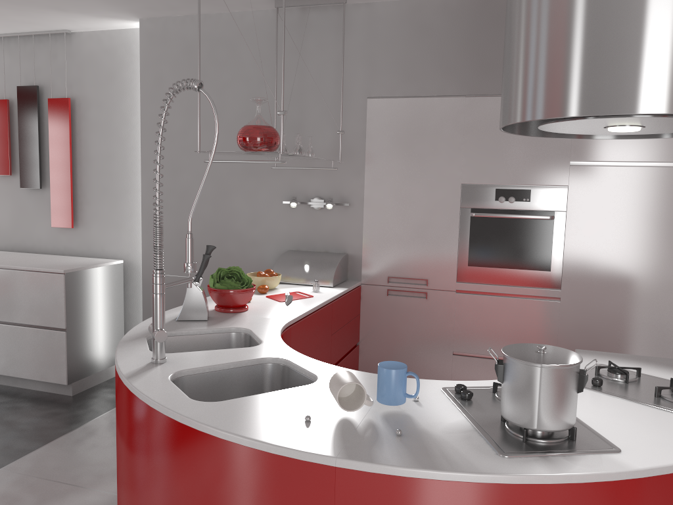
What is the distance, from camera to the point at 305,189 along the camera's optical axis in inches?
149

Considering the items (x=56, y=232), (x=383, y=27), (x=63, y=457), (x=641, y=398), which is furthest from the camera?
(x=56, y=232)

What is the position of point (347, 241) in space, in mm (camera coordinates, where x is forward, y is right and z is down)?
(3745, 70, -70)

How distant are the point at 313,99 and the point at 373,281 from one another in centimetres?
122

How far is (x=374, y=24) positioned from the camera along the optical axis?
3556 mm

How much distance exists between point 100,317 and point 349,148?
219 cm

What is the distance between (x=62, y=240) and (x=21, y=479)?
227 cm

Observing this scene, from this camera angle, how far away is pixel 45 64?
15.0 feet

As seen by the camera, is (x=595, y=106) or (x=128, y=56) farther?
(x=128, y=56)

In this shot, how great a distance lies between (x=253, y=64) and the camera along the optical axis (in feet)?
12.5

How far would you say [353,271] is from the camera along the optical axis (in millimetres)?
3752

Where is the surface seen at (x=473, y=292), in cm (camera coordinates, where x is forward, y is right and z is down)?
(355, 83, 24)

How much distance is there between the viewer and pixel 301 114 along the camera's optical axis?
148 inches

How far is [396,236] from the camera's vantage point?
12.0 feet

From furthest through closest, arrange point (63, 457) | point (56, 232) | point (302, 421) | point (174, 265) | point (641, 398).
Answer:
point (56, 232), point (174, 265), point (63, 457), point (641, 398), point (302, 421)

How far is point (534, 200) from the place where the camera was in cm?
338

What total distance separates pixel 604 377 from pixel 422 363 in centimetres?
184

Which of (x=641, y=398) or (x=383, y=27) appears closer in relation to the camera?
(x=641, y=398)

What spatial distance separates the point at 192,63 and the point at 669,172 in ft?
9.87

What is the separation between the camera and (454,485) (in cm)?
124

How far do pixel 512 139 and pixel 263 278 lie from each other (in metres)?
1.65

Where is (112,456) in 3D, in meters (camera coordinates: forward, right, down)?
(3.14, -1.21, 1.10)

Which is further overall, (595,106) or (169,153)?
(169,153)
